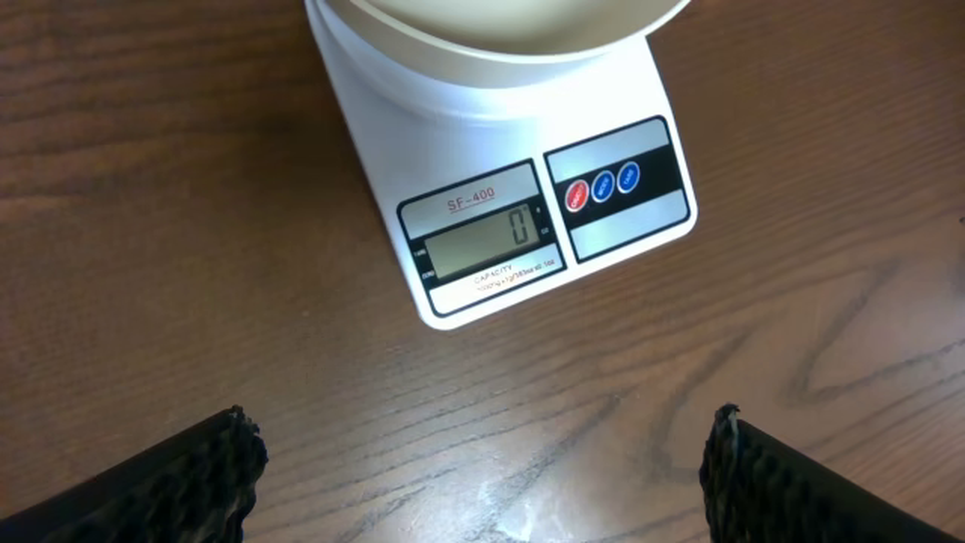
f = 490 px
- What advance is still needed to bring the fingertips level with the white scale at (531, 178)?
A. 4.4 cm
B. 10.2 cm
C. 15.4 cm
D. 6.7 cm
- C.
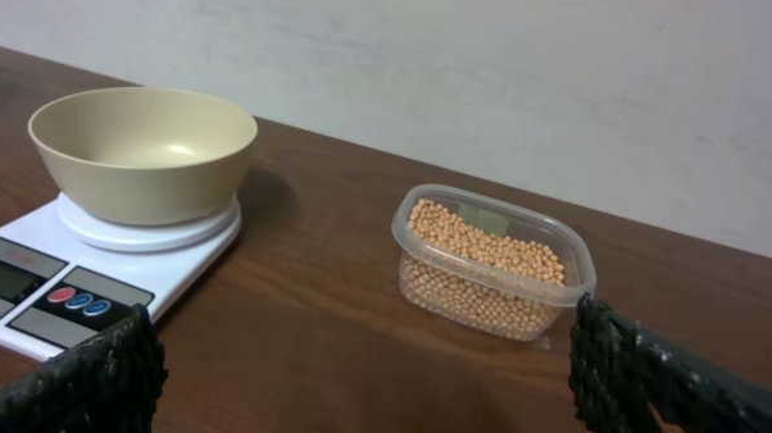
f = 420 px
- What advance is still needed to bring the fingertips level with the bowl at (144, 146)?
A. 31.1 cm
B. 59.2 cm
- A.
